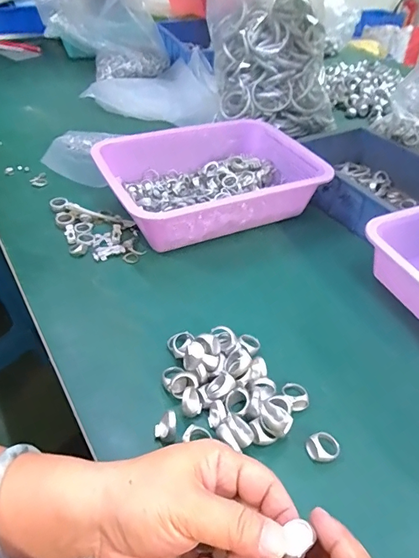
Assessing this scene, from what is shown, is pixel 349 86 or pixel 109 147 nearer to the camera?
pixel 109 147

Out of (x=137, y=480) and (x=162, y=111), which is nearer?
(x=137, y=480)

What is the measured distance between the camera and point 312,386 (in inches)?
16.87

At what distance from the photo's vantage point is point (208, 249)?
559 mm

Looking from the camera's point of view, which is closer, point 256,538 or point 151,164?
point 256,538

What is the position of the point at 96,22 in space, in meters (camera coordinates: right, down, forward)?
(-0.265, -0.600, 0.971)

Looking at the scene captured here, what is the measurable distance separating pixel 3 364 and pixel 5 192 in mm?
655

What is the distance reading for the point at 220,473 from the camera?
237mm

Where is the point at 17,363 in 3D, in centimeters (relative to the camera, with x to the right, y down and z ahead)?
(-53.2, 23.5, 115.0)

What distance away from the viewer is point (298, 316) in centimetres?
50.0

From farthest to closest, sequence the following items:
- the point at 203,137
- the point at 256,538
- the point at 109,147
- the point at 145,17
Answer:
the point at 145,17, the point at 203,137, the point at 109,147, the point at 256,538

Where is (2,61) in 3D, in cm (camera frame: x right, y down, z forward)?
(-53.7, -56.6, 107.6)

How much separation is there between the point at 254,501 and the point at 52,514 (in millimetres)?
110

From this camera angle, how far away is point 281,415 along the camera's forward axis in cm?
35.8

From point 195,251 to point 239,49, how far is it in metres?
0.409

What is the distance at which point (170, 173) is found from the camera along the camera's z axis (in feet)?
2.211

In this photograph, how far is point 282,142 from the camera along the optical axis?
2.173ft

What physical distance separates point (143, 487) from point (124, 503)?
1.3 centimetres

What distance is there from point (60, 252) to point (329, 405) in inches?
14.70

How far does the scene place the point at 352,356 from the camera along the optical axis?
46.6cm

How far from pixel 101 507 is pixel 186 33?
4.344ft

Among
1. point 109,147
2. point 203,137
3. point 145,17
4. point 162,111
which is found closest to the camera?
point 109,147

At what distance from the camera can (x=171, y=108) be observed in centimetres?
89.8
